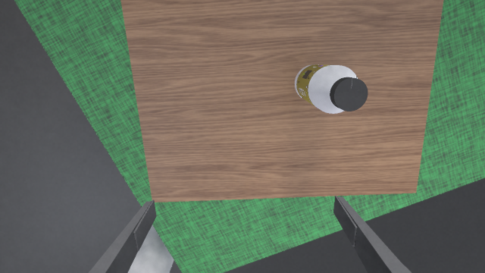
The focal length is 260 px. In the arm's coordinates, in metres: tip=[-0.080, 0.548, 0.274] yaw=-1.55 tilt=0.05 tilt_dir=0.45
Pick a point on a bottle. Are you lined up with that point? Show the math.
Bottle: at (331, 88)
Going straight down, the gripper lands at: (246, 105)
Offset right in the image ≈ 0.081 m
Offset up in the image ≈ 0.035 m
Image right, in the arm's axes = (cos(yaw), sin(yaw)) = (cos(-1.55), sin(-1.55)) = (0.021, -1.000)
Image up, in the arm's axes = (-sin(yaw), cos(yaw)) = (1.000, 0.021)
Move = offset right × image right + offset up × image up = 0.081 × (0.021, -1.000) + 0.035 × (1.000, 0.021) = (0.037, -0.080) m
Target = tip + move = (-0.080, 0.548) + (0.037, -0.080) = (-0.043, 0.468) m
Length of the move = √(0.037² + (-0.080)²) = 0.088 m
Lined up (within 0.02 m)? 0.088 ≥ 0.02, so no
